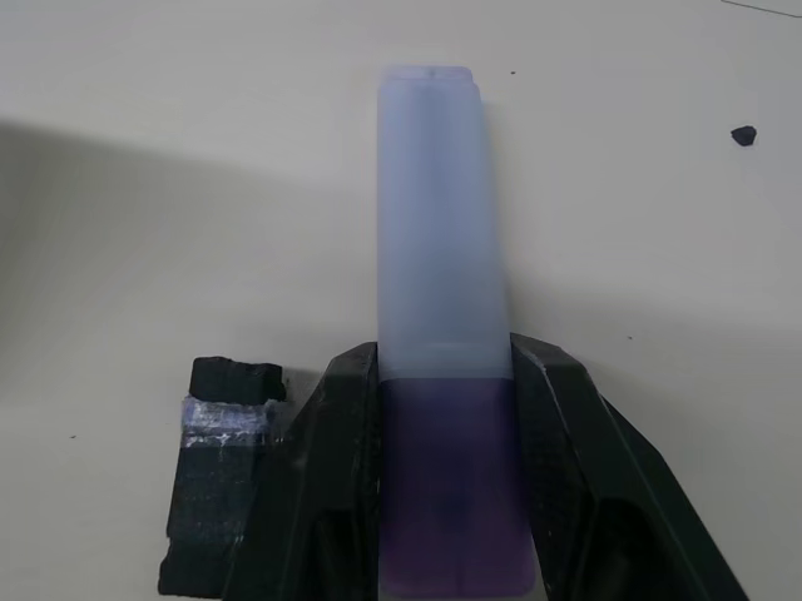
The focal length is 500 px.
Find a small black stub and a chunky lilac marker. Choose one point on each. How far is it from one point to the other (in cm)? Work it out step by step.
Small black stub: at (744, 134), depth ≈ 13.8 cm
Chunky lilac marker: at (455, 539), depth ≈ 7.8 cm
Offset in the image plane ≈ 12.4 cm
Depth offset = 13.8 - 7.8 = 6.0 cm
Total distance = sqrt(offset in the image plane^2 + depth offset^2) = sqrt(12.4^2 + 6.0^2) = 13.8 cm
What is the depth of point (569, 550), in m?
0.06
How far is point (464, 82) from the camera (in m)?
0.11
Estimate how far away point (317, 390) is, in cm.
7.6
